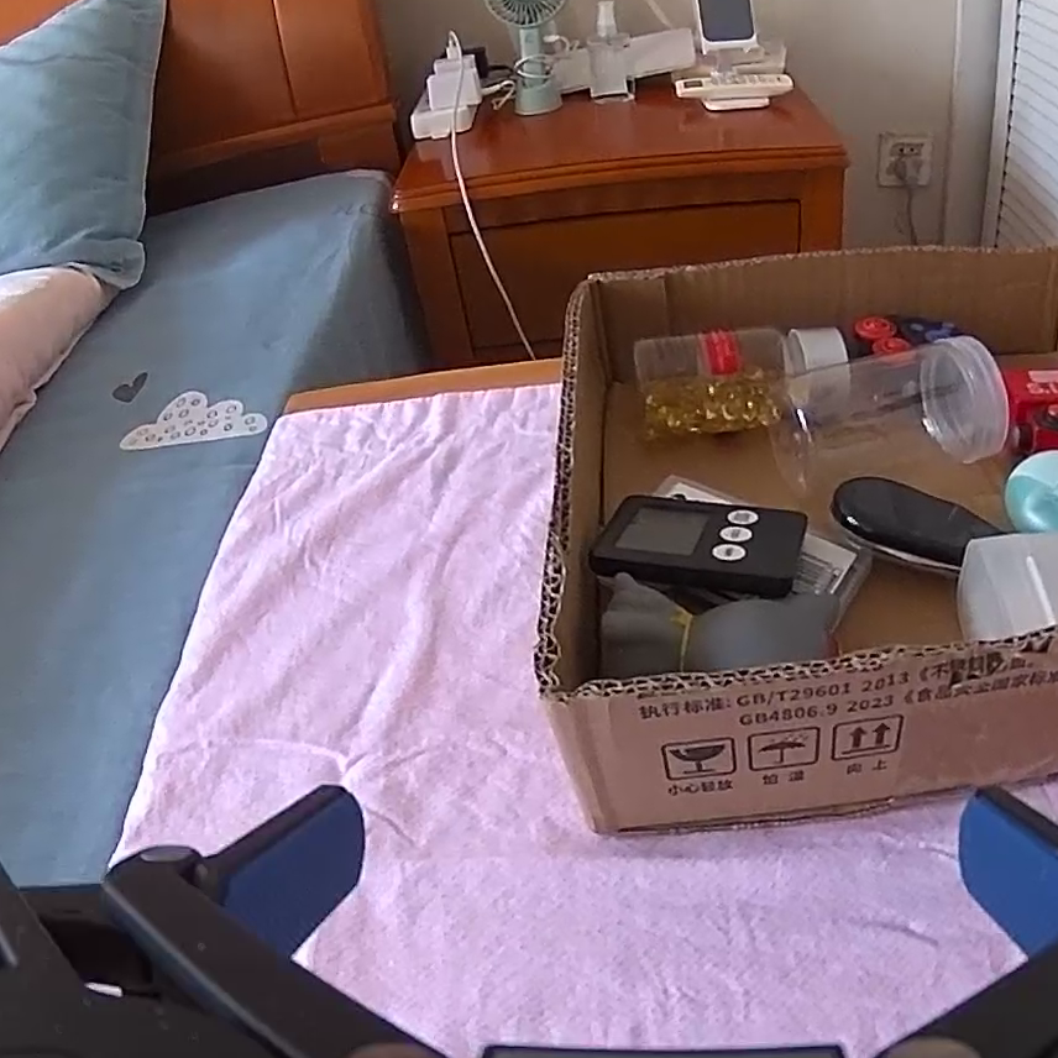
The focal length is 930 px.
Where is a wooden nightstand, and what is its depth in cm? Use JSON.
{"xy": [624, 181], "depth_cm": 87.8}
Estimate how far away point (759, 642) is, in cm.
27.2
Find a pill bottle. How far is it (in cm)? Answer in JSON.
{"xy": [710, 378], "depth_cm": 37.9}
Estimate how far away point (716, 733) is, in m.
0.250
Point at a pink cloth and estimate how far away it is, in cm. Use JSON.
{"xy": [401, 612], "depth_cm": 36.9}
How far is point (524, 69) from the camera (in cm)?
97.8
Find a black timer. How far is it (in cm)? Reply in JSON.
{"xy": [700, 545], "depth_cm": 30.9}
